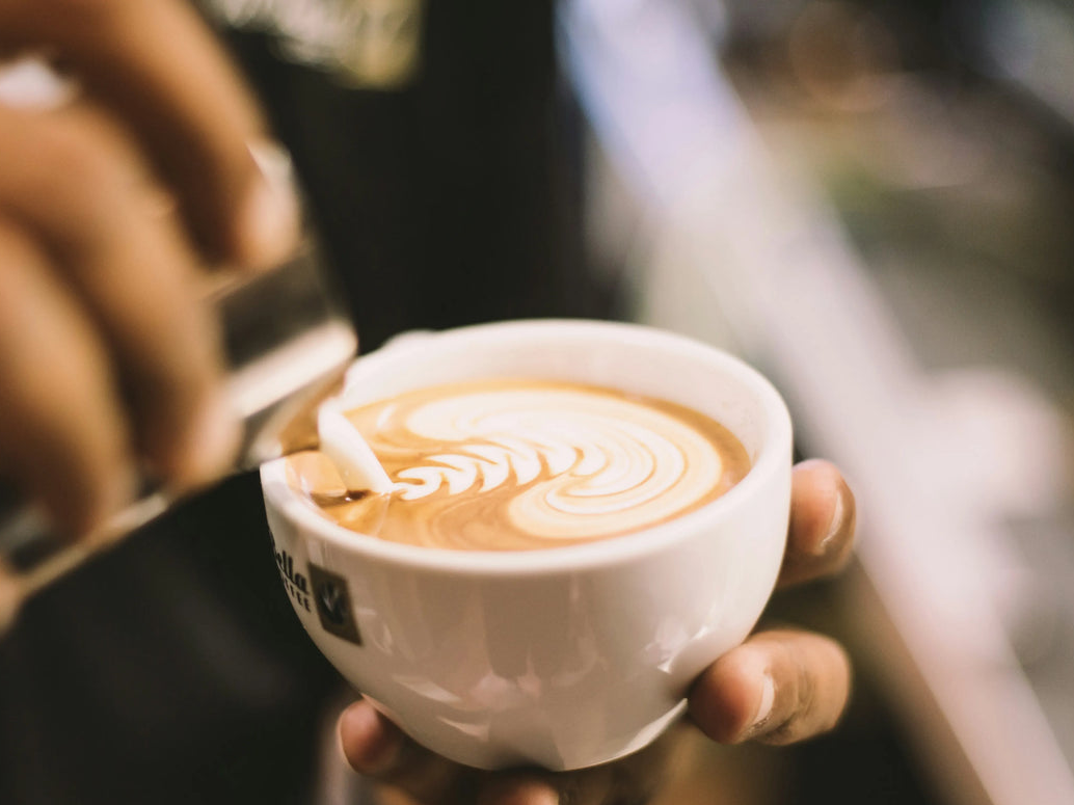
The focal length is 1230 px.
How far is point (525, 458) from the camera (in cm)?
28.7
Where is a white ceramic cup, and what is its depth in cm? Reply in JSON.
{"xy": [546, 606], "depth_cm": 21.4}
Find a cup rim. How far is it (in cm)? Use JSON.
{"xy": [568, 553], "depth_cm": 21.4}
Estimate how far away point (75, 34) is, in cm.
16.1
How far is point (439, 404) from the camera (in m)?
0.31
